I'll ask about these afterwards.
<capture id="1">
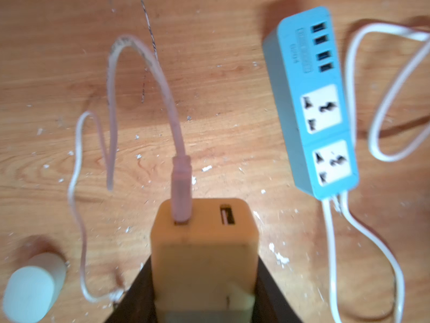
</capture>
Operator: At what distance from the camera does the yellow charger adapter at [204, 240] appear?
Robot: 65 millimetres
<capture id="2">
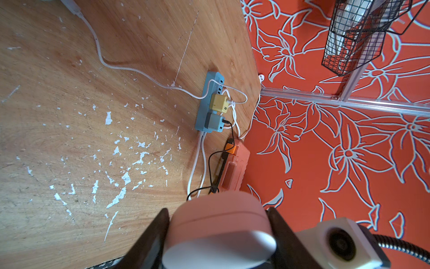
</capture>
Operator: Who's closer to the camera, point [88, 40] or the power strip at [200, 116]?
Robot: point [88, 40]
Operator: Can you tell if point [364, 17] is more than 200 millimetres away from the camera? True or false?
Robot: true
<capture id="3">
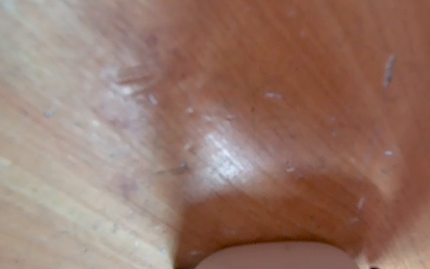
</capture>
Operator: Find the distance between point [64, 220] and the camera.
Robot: 88 millimetres
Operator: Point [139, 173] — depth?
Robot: 76 millimetres
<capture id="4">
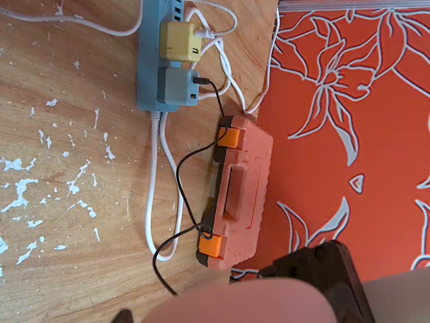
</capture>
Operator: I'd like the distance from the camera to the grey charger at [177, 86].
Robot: 370 millimetres
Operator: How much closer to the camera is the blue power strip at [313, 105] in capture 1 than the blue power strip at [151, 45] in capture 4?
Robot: 210 millimetres
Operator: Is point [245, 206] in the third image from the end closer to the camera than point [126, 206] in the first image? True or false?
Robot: true
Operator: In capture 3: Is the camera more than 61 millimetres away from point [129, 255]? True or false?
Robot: true
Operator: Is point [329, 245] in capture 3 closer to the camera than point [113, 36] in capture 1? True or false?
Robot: true
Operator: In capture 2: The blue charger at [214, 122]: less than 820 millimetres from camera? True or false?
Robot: true
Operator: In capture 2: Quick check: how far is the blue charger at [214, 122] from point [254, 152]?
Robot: 523 millimetres
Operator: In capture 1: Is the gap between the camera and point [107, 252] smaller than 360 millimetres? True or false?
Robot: true
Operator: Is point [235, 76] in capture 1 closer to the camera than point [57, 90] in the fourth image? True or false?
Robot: true
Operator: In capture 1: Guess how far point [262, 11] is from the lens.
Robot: 176 millimetres
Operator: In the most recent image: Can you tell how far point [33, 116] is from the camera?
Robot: 291 millimetres
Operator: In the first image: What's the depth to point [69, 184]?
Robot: 173 millimetres
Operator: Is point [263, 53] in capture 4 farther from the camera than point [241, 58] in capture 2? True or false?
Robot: true
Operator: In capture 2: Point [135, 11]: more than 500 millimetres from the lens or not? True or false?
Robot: false
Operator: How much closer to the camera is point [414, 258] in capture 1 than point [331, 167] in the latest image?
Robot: 513 millimetres
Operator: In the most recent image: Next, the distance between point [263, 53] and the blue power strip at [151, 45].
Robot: 443 millimetres
